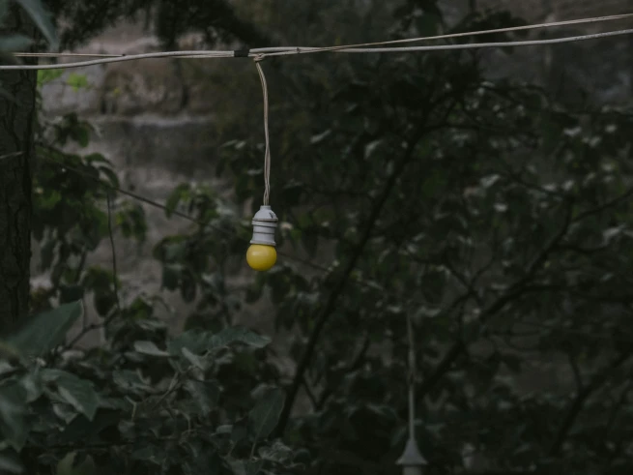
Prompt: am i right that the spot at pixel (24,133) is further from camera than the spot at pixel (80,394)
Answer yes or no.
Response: yes

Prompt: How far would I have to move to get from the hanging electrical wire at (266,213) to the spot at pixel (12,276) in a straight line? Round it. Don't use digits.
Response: fifty-one centimetres

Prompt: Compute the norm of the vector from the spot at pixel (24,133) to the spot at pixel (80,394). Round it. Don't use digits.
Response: seventy-one centimetres

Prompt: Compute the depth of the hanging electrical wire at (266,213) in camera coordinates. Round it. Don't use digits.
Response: two hundred nine centimetres

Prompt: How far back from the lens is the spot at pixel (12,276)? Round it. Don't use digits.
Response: two hundred thirty-eight centimetres

